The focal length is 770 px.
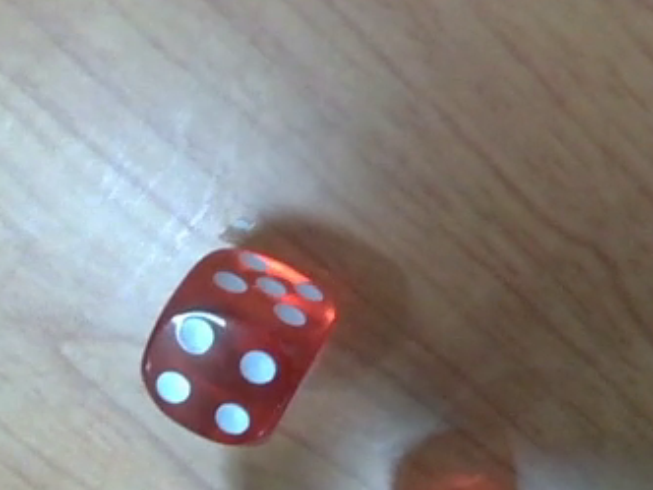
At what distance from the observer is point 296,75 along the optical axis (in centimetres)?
8.5

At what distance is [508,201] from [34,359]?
0.211 ft

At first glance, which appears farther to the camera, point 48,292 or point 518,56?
point 48,292

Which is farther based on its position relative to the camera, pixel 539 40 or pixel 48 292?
pixel 48 292

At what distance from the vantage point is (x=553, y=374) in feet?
0.286

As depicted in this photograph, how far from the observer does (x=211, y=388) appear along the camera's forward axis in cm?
8.0

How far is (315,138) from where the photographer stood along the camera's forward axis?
87mm

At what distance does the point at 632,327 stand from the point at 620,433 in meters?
0.014

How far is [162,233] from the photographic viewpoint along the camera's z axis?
0.311 feet

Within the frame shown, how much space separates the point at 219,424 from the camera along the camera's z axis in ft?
0.268

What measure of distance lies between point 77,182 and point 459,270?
0.151ft

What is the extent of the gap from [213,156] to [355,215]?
0.017 m

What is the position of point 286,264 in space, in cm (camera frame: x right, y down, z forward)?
(-0.4, 0.2, 9.2)

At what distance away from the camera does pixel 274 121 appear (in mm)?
87

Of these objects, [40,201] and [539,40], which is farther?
[40,201]

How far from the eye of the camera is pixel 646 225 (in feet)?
0.261

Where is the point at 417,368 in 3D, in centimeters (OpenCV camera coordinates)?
(1.1, 1.5, 9.1)

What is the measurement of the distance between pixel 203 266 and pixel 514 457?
4.4cm

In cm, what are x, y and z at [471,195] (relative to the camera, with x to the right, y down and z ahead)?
(1.6, -0.5, 8.4)

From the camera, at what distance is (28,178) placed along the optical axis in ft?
0.320

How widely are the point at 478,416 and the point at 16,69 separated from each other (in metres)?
0.067
